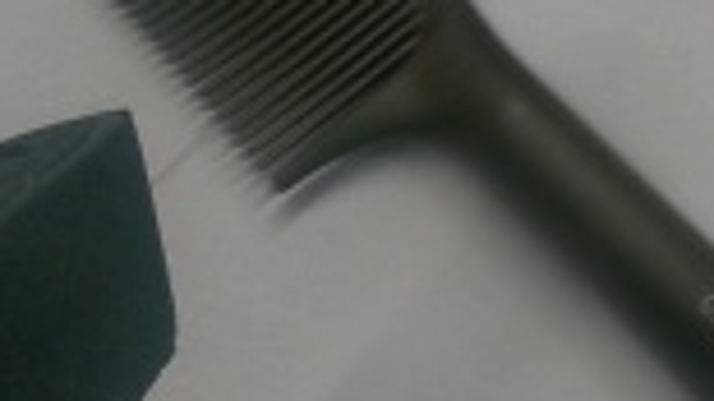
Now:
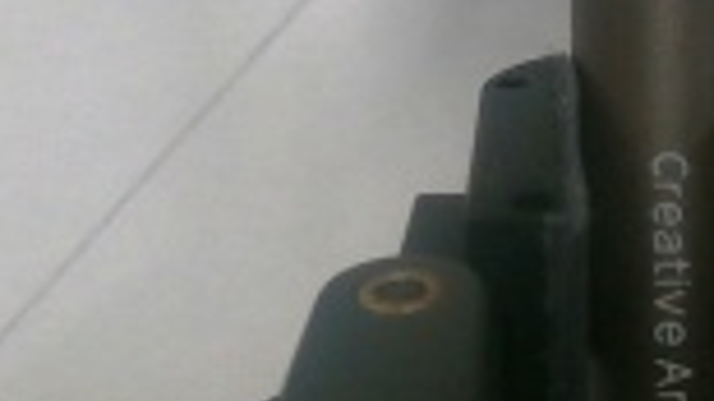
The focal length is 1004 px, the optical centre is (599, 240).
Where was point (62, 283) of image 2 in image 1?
out of view
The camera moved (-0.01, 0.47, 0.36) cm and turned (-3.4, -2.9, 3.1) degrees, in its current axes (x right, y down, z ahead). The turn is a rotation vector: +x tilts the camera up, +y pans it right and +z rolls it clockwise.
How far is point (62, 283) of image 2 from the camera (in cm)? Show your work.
Same point in image 1: out of view, so can't triangulate
Depth by eye ~ 14.9 cm
